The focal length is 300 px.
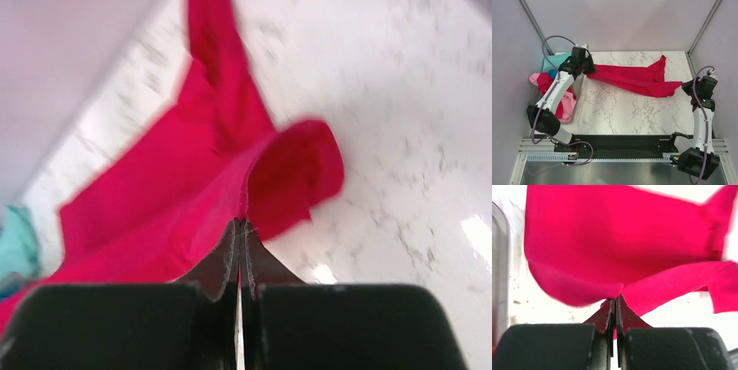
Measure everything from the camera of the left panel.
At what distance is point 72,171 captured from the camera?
26.55 inches

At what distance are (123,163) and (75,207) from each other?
0.619ft

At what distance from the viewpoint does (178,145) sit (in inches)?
18.50

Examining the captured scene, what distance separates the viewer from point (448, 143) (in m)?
0.272

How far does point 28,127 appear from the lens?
63.2 cm

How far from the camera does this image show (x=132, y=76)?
55.9 centimetres

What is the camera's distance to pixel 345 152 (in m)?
0.325

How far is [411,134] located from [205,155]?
0.866 ft

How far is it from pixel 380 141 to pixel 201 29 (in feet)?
1.018

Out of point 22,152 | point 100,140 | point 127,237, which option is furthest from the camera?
point 22,152

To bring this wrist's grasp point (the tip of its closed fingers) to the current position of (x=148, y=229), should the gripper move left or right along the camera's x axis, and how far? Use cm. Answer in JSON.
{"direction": "left", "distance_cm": 15.6}

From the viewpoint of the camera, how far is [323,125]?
0.331m

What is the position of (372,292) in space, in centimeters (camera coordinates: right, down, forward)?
(1.4, 1.2, 3.3)

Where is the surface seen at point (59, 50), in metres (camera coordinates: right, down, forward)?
(-0.323, -0.236, 0.519)

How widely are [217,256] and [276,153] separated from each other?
0.809ft

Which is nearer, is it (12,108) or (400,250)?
(400,250)

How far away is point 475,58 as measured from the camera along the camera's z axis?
26.4cm

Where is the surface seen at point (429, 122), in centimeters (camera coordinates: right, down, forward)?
(17.5, -5.9, 28.1)

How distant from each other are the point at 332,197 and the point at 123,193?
15.26 inches

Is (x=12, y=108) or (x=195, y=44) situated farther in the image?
(x=12, y=108)

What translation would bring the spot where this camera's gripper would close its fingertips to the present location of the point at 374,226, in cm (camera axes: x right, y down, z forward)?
(13.4, 2.0, 15.5)

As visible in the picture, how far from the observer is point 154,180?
50.3 centimetres

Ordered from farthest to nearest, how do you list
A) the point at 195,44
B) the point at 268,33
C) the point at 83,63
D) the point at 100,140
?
the point at 100,140, the point at 83,63, the point at 195,44, the point at 268,33

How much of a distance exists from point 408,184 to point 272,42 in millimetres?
241

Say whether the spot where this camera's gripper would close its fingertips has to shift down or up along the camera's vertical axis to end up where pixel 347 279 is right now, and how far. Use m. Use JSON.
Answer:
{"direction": "down", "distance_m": 0.078}

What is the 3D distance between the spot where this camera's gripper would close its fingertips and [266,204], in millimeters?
194

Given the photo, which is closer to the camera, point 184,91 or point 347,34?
point 347,34
